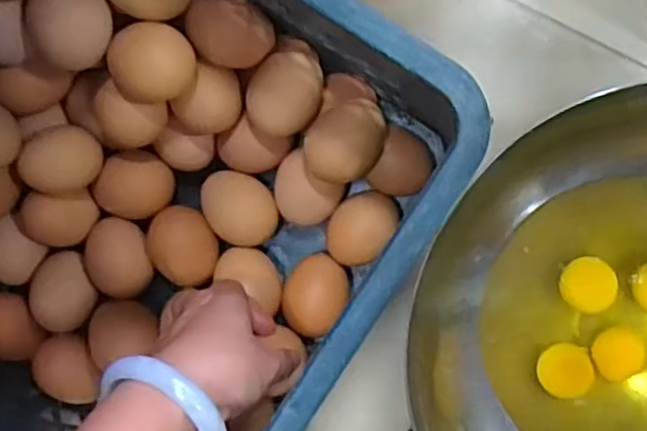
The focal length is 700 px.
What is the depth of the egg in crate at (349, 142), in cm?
42.1
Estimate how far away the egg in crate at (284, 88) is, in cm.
42.1
